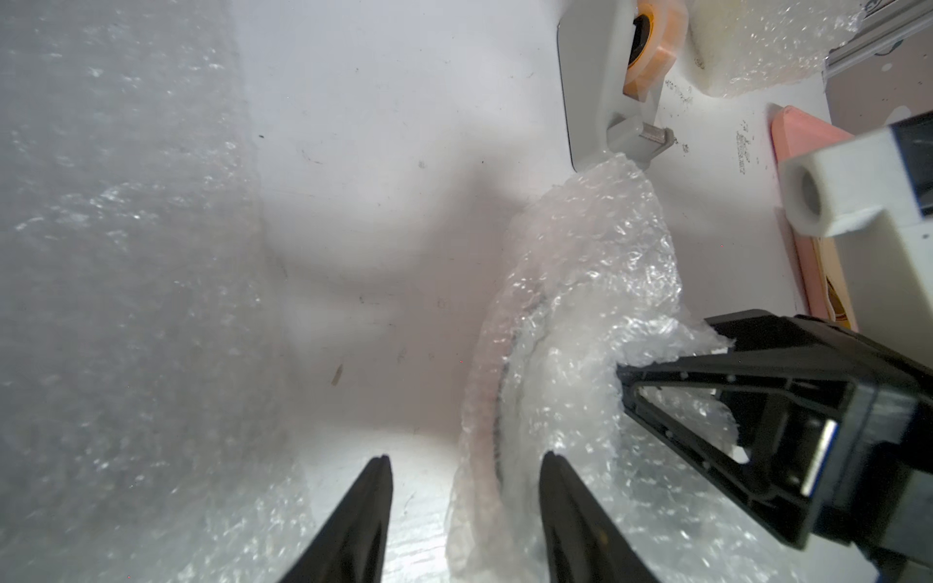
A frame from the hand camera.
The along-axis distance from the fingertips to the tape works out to 164 mm.
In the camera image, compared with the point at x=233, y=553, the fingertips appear higher.
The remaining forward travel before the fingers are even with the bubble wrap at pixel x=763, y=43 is 244 mm.
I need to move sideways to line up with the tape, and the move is 115 mm to the right.
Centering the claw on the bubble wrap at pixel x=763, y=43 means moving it 233 mm to the right and 131 mm up.
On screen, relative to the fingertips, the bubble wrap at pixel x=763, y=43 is higher.
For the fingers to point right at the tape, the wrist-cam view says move up.
